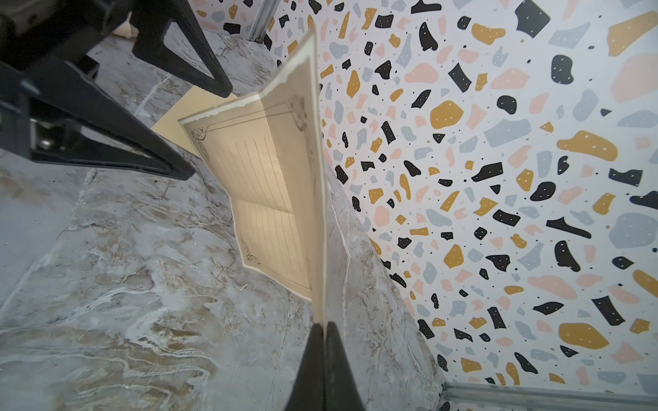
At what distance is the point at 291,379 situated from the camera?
0.407 m

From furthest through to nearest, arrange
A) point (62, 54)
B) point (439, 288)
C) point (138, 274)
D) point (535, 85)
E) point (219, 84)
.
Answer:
point (439, 288) > point (535, 85) > point (138, 274) > point (219, 84) > point (62, 54)

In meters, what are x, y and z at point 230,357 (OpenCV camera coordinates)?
(-0.148, 0.228, 0.366)

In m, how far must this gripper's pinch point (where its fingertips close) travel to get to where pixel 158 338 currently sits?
0.350

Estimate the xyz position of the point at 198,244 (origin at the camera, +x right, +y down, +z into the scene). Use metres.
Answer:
(-0.219, 0.067, 0.404)

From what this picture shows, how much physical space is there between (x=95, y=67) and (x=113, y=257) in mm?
278

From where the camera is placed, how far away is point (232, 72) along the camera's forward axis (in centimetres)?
62.9

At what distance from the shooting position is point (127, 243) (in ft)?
1.134

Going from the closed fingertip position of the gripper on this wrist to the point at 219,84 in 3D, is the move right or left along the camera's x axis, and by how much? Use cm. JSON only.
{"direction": "left", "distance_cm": 9.2}

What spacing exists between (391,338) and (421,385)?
0.440 ft

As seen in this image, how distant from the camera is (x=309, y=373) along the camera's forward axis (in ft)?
0.222

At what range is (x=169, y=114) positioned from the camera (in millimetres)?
469

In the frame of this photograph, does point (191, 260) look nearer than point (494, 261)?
Yes

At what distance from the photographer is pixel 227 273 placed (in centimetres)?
41.3

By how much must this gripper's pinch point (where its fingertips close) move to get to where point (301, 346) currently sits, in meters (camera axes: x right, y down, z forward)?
(-0.042, 0.206, 0.347)

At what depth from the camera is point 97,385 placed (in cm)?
27.5

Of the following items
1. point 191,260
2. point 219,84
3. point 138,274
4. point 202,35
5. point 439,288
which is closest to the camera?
point 202,35

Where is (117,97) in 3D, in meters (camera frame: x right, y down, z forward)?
(-0.376, -0.181, 0.421)

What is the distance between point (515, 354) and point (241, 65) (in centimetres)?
99.3

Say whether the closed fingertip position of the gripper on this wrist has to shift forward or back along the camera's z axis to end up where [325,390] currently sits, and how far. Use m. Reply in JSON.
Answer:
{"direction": "back", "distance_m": 0.030}

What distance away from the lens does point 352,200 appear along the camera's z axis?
74.0 centimetres

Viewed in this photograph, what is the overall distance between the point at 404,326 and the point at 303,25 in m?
0.862

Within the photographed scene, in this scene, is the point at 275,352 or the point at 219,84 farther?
the point at 275,352

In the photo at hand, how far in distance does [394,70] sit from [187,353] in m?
0.669

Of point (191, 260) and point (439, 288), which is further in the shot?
point (439, 288)

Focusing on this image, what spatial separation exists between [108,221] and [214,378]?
0.270m

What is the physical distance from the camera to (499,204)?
1.640ft
